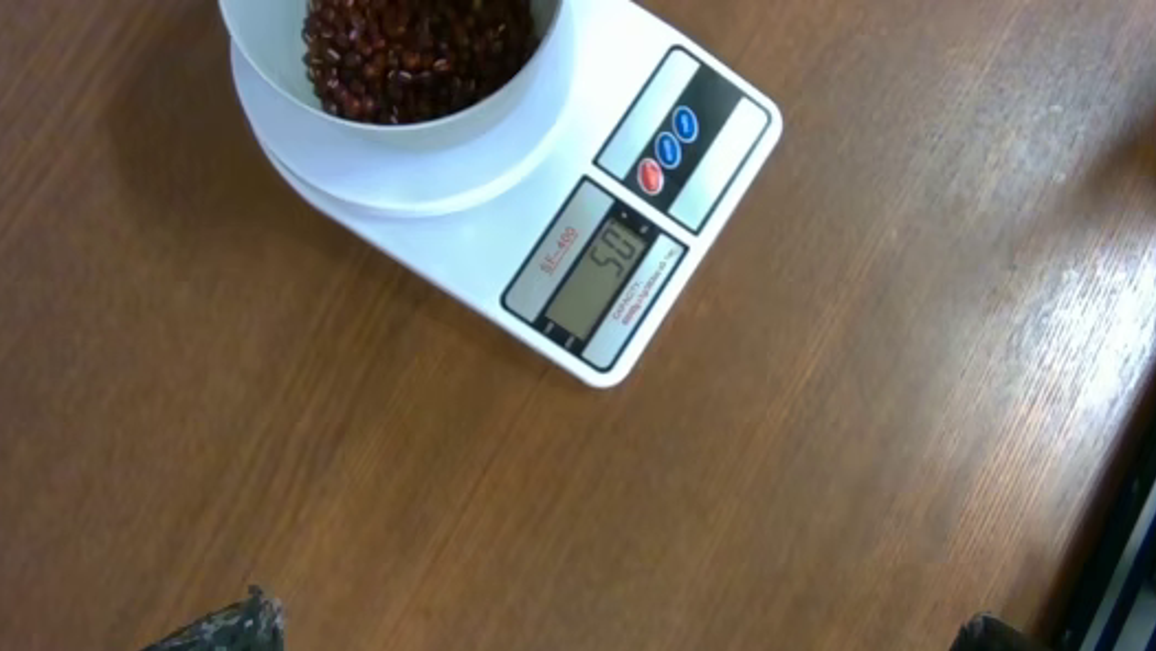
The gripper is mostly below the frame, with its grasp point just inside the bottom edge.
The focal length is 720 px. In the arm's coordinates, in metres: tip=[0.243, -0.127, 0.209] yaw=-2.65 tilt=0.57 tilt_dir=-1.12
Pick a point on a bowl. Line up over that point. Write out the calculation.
Bowl: pixel (271, 56)
Going straight down, the gripper lands at: (610, 532)
Offset right in the image ≈ -0.126 m
Offset up in the image ≈ 0.174 m
Image right, in the arm's axes = (cos(yaw), sin(yaw)) = (cos(-2.65), sin(-2.65)) = (-0.882, -0.472)
Image up, in the arm's axes = (-sin(yaw), cos(yaw)) = (0.472, -0.882)
Move = offset right · image right + offset up · image up = -0.126 · (-0.882, -0.472) + 0.174 · (0.472, -0.882) = (0.193, -0.094) m
New position = tip + move = (0.243, -0.127) + (0.193, -0.094) = (0.436, -0.221) m
Length of the move = √(0.193² + (-0.094)²) = 0.215 m
Lined up to begin with (within 0.02 m)? 0.215 ≥ 0.02, so no
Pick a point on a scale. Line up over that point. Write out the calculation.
Scale: pixel (554, 218)
Going straight down, the gripper lands at: (610, 532)
Offset right in the image ≈ -0.025 m
Offset up in the image ≈ 0.133 m
Image right, in the arm's axes = (cos(yaw), sin(yaw)) = (cos(-2.65), sin(-2.65)) = (-0.882, -0.472)
Image up, in the arm's axes = (-sin(yaw), cos(yaw)) = (0.472, -0.882)
Move = offset right · image right + offset up · image up = -0.025 · (-0.882, -0.472) + 0.133 · (0.472, -0.882) = (0.085, -0.106) m
New position = tip + move = (0.243, -0.127) + (0.085, -0.106) = (0.328, -0.233) m
Length of the move = √(0.085² + (-0.106)²) = 0.136 m
Lined up to begin with (within 0.02 m)? 0.136 ≥ 0.02, so no
